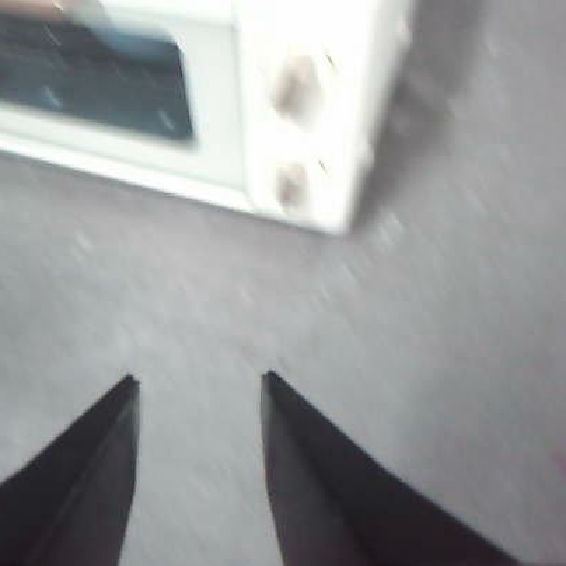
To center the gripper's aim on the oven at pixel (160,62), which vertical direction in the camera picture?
up
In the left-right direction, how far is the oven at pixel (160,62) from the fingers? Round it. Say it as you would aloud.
left by two centimetres
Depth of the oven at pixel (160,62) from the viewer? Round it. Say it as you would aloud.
thirty-six centimetres
